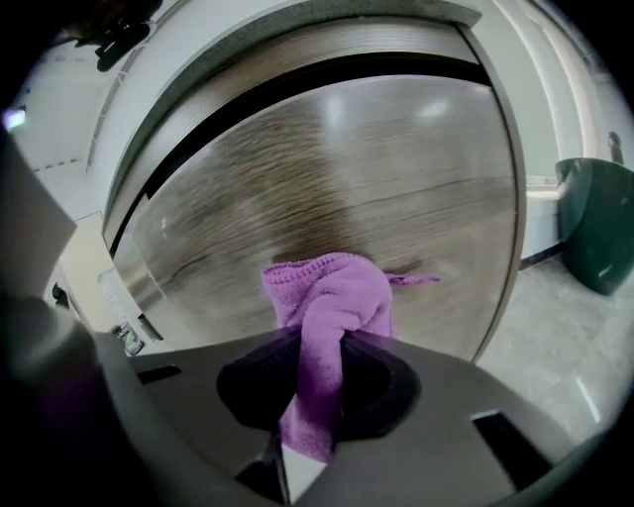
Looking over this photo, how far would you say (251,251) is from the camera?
93 millimetres

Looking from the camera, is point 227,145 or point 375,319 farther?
point 375,319

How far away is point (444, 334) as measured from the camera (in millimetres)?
116

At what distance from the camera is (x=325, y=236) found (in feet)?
0.287

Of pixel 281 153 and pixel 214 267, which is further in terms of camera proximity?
pixel 214 267

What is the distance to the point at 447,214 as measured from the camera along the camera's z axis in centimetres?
7.8

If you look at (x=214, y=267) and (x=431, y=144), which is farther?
(x=214, y=267)

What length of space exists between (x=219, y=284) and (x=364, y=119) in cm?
14.9

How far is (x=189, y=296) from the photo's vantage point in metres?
0.114

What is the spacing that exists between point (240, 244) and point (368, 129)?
4.06 inches

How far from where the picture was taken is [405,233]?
84mm

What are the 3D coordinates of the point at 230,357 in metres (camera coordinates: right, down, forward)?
(-0.038, 0.044, 0.051)

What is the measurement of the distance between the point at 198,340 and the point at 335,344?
178 mm

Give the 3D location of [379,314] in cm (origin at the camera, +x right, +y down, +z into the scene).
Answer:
(4.2, 4.1, 9.4)

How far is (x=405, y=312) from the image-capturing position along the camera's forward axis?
105 mm

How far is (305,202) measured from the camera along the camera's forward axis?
0.266ft

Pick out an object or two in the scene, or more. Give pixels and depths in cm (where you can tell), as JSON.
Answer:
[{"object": "dark green bin", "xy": [594, 223]}, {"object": "sink cabinet", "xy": [376, 188], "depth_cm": 7.6}, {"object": "purple cloth", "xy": [328, 311], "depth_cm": 8.9}]

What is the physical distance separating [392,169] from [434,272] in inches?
3.02
